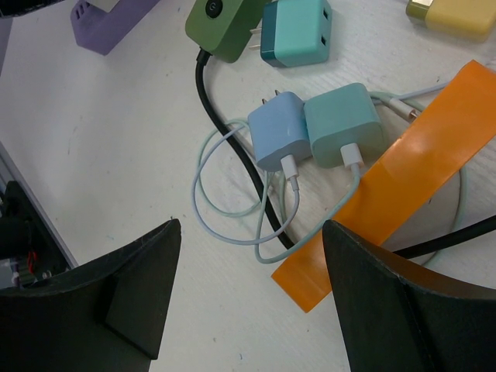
Prompt: Does reaching the blue adapter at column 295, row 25 with the camera take a longer move than reaching the orange strip?
Response: yes

Prompt: Drag the orange strip horizontally toward the nearest side edge of the frame. Which of its sides is at the back, right or left?
Response: left

Prompt: In a left-right flipped copy of this picture, which side would the orange strip be on relative to the blue adapter, right or left?
Response: left

Prompt: Of the statements the blue adapter is nearer or the orange strip is nearer, regarding closeness to the lens, which one is an error?
Response: the blue adapter is nearer

